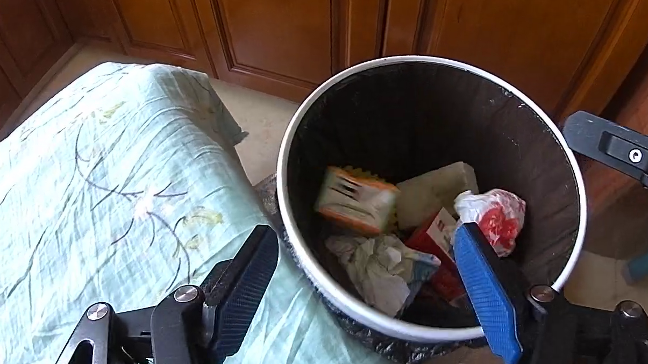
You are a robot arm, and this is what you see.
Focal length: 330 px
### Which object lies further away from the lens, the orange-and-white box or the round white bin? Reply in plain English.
Between the orange-and-white box and the round white bin, the greater distance from the camera belongs to the orange-and-white box.

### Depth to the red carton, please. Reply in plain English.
The distance between the lens and the red carton is 24.2 cm.

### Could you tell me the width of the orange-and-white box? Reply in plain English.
Width-wise, the orange-and-white box comes in at 5.5 cm.

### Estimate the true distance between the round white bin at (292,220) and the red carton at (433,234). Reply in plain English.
The direct distance between the round white bin and the red carton works out to 12.2 cm.

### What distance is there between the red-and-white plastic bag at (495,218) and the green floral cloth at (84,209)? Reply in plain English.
The Euclidean distance from the red-and-white plastic bag to the green floral cloth measures 31.8 cm.

